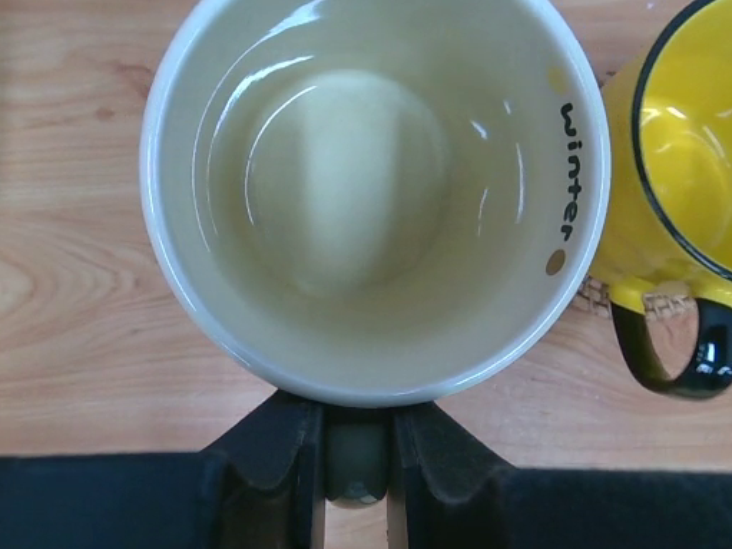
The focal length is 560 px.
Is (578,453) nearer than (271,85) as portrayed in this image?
No

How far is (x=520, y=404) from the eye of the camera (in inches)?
9.34

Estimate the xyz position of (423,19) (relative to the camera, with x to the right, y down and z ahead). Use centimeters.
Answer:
(1.1, -5.1, 11.4)

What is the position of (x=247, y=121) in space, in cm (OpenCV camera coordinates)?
(-2.7, -3.5, 12.8)

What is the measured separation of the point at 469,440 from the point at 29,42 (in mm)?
256

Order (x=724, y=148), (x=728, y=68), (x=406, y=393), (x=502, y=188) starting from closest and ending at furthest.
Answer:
1. (x=406, y=393)
2. (x=502, y=188)
3. (x=728, y=68)
4. (x=724, y=148)

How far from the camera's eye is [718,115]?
0.218 m

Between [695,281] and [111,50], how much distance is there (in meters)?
0.241

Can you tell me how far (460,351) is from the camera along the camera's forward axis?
0.106 meters

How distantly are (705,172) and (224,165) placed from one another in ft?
0.664

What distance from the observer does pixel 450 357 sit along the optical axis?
10.5 centimetres

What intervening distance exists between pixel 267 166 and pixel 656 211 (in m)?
0.103

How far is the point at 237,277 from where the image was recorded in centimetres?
11.9

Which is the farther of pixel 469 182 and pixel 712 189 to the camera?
pixel 712 189

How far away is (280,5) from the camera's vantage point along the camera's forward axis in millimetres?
104

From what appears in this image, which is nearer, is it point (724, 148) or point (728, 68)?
point (728, 68)

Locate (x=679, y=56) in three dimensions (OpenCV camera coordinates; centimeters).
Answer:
(10.5, -7.3, 18.9)

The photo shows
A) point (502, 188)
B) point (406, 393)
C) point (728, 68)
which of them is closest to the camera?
point (406, 393)

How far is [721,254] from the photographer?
0.724 ft

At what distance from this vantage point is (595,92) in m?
0.099

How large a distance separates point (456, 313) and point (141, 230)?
16.8cm

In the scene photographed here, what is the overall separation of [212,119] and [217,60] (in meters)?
0.013

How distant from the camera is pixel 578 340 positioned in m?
0.239
